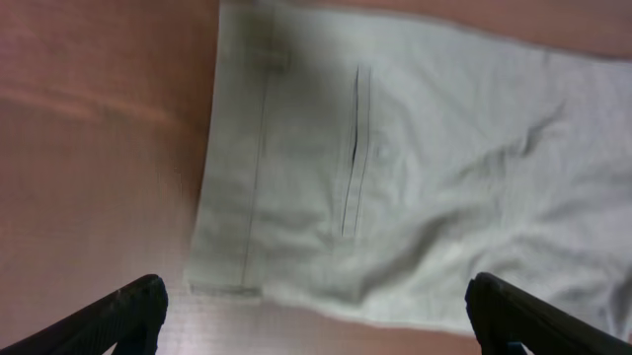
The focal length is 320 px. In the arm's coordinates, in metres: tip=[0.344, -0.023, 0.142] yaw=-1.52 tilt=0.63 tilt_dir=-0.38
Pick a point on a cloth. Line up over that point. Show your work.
Cloth: pixel (420, 156)
Going straight down, the gripper lands at: (257, 242)
Gap right in the image ≈ 0.139 m
Gap up in the image ≈ 0.073 m
Image right, in the arm's axes = (cos(yaw), sin(yaw)) = (cos(-1.52), sin(-1.52)) = (0.051, -0.999)
Image up, in the arm's axes = (-sin(yaw), cos(yaw)) = (0.999, 0.051)
Move = gap right * image right + gap up * image up = 0.139 * (0.051, -0.999) + 0.073 * (0.999, 0.051) = (0.080, -0.135) m
New position = tip + move = (0.344, -0.023) + (0.080, -0.135) = (0.424, -0.158) m
Distance to move = sqrt(0.080^2 + (-0.135)^2) = 0.157 m
Lined up already (within 0.02 m)? 0.157 >= 0.02, so no
